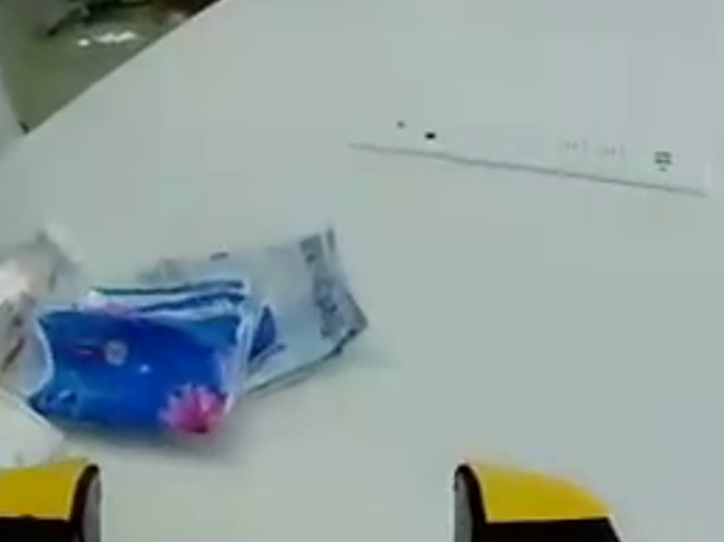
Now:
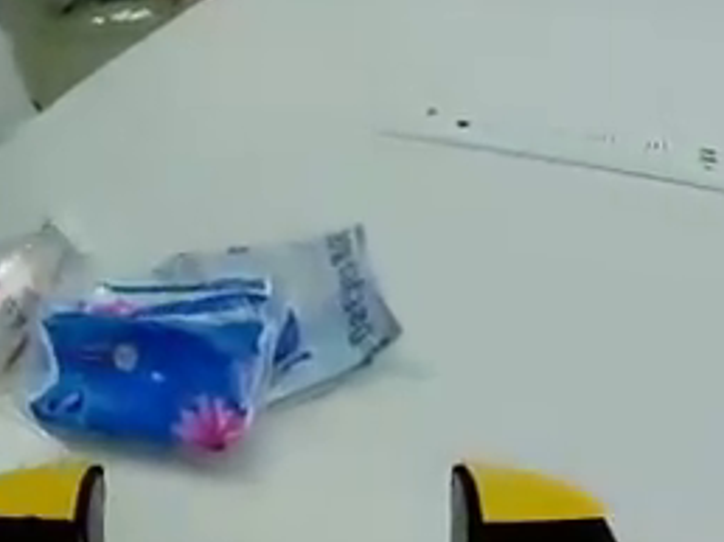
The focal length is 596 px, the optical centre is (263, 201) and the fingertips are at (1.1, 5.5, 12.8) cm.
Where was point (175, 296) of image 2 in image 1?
[160, 297]
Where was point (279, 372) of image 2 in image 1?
[257, 362]
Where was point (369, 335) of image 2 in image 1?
[338, 327]
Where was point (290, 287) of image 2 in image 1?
[267, 287]
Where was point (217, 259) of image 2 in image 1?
[200, 264]
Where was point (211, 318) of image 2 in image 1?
[194, 314]
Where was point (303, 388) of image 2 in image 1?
[278, 375]
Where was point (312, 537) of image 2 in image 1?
[293, 513]
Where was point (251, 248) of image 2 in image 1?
[231, 253]
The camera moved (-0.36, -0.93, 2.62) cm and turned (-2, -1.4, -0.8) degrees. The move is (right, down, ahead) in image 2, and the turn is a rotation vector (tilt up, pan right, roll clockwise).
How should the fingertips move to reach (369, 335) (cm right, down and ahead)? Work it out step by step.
In image 1: (338, 327)
Lens distortion: small
Corrected for the turn = (338, 327) rotated by (2, 1.4, 0.8) degrees = (351, 307)
Disparity in y = 307 - 335 = -28 px
Pixels from centre = 307 - 201 = 106 px
Depth = (focal length * move down - pixels from centre * move ahead) / disparity = (596 * (-0.93) - 106 * 2.62) / (-28) = (-554.28 - 277.72) / (-28) = -832 / (-28) = 29.7 cm
Right of the camera: about 5.4 cm
Down from the camera: about 6.9 cm
From the fingertips = (right, down, depth) - fingertips = (5.4, 6.9, 29.7) - (1.1, 5.5, 12.8) = (4.3, 1.4, 16.9) cm
Between the fingers? no
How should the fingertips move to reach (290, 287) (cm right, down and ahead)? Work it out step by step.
In image 1: (267, 287)
Lens distortion: small
Corrected for the turn = (267, 287) rotated by (2, 1.4, 0.8) degrees = (280, 266)
Disparity in y = 266 - 287 = -21 px
Pixels from centre = 266 - 201 = 65 px
Depth = (focal length * move down - pixels from centre * move ahead) / disparity = (596 * (-0.93) - 65 * 2.62) / (-21) = (-554.28 - 170.3) / (-21) = -724.58 / (-21) = 34.5 cm
Right of the camera = (x - centre x) * depth / focal length = (290 - 263) * 34.5 / 596 = 1.6 cm
Down from the camera = (y - centre y) * depth / focal length = (287 - 201) * 34.5 / 596 = 5.0 cm
From the fingertips = (right, down, depth) - fingertips = (1.6, 5.0, 34.5) - (1.1, 5.5, 12.8) = (0.5, -0.5, 21.7) cm
Between the fingers? no
